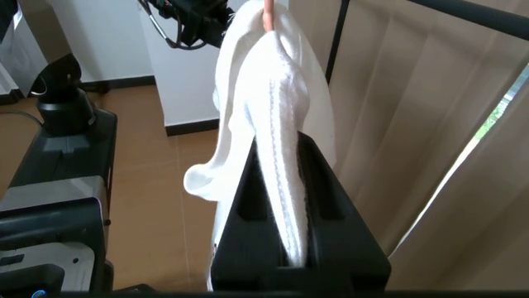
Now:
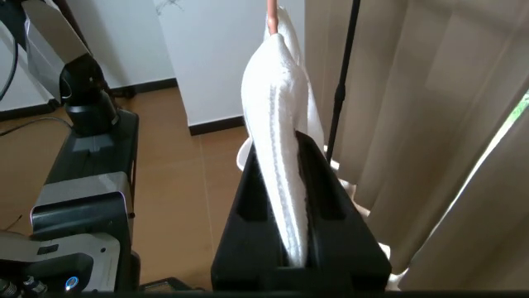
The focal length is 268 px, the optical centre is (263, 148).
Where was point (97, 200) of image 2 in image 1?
[69, 206]
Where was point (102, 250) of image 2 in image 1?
[75, 261]
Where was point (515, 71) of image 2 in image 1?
[482, 93]
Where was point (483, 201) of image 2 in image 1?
[450, 212]
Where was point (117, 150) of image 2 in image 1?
[93, 152]
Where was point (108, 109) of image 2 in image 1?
[85, 108]
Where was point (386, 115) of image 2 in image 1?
[363, 125]
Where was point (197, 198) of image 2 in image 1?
[171, 200]
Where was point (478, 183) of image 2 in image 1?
[446, 195]
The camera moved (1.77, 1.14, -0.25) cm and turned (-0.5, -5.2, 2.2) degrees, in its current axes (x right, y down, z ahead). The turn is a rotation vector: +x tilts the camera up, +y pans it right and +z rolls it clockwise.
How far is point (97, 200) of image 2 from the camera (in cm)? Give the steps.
In image 1: (69, 206)
Lens distortion: small
With the camera's turn undone = (69, 206) rotated by (0.5, 5.2, -2.2) degrees = (106, 207)
Disparity in x = 106 - 97 = 9 px, too small to triangulate
Depth by eye ≈ 46.8 cm
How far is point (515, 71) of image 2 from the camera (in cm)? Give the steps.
In image 1: (482, 93)
Lens distortion: small
With the camera's turn undone = (482, 93) rotated by (0.5, 5.2, -2.2) degrees = (524, 76)
Disparity in x = 524 - 515 = 9 px, too small to triangulate
Depth by eye ≈ 57.7 cm
